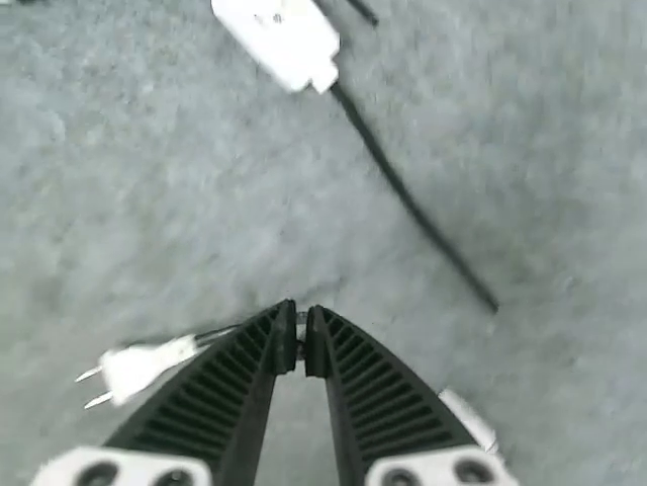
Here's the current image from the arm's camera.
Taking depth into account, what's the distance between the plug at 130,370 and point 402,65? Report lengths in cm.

19.0 cm

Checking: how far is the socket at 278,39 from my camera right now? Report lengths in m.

0.187 m

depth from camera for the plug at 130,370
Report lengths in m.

0.211 m

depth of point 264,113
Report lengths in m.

0.207 m

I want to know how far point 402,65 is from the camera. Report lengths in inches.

8.4 in

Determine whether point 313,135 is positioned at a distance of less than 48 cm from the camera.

yes

